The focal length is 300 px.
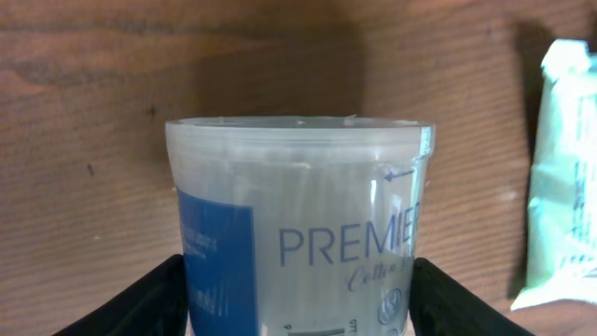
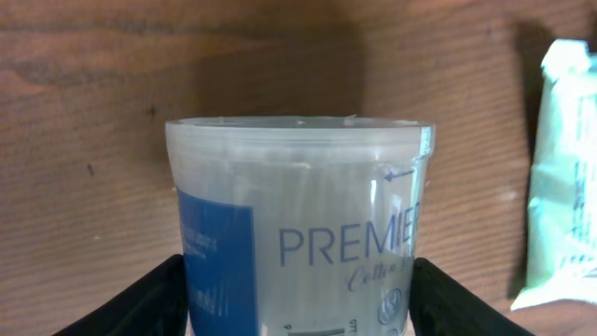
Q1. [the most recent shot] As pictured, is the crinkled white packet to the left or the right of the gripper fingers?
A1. right

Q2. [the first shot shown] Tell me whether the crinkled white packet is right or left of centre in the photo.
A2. right

